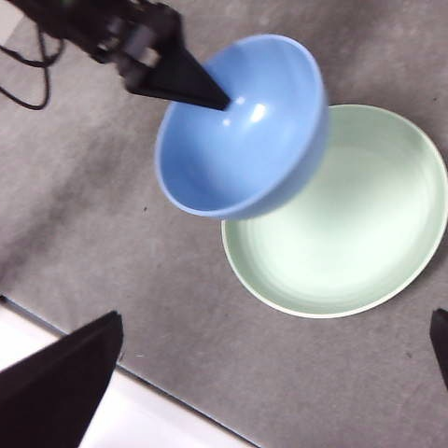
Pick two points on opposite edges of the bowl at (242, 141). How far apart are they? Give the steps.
Real size ≈ 13.6 cm
Edge pixels: (183, 210), (311, 55)
Apparent size = sqrt((311 - 183)^2 + (210 - 55)^2) = 201 px
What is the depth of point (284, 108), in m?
0.325
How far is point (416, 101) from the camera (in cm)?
39.7
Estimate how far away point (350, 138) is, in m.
0.406
